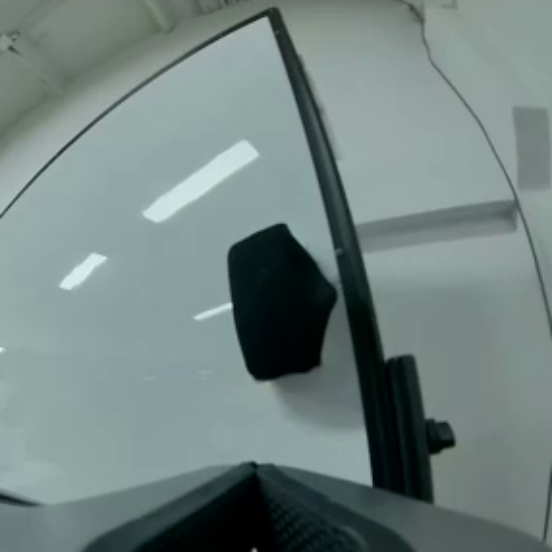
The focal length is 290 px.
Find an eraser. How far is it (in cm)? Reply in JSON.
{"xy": [278, 302], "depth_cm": 19.1}
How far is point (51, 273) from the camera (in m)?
0.43
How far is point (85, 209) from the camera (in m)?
0.42
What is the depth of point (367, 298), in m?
0.21
